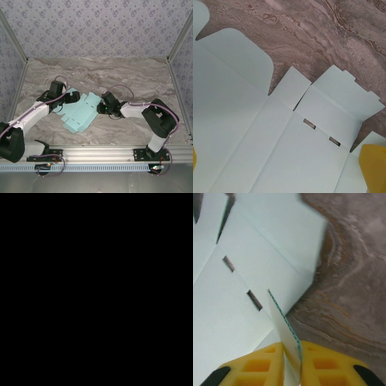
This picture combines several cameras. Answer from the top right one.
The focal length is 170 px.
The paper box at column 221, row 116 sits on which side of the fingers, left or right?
left
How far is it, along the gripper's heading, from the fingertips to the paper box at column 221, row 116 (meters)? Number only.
0.087
